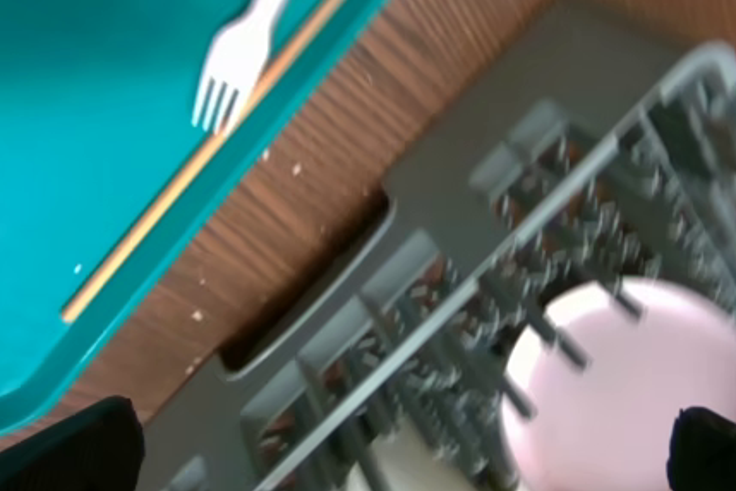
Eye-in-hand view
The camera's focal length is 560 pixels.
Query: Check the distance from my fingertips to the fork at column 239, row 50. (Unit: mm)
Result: Around 215 mm.
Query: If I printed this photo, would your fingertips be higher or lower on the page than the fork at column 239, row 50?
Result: Lower.
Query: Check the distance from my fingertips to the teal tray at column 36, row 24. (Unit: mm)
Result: Around 232 mm.
